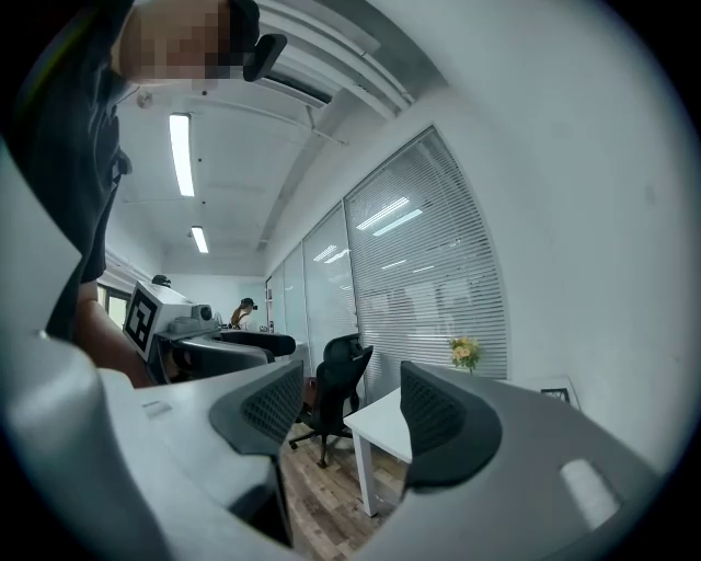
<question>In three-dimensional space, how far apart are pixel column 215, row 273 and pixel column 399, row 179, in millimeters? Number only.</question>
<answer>5392</answer>
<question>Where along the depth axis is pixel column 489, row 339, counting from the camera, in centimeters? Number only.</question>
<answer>69.0</answer>
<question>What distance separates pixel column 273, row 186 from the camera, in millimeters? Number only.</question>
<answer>2704</answer>
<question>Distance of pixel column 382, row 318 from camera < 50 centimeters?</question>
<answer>no</answer>
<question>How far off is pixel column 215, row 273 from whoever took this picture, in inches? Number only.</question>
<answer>163.2</answer>
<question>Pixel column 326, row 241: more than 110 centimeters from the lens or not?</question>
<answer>yes</answer>
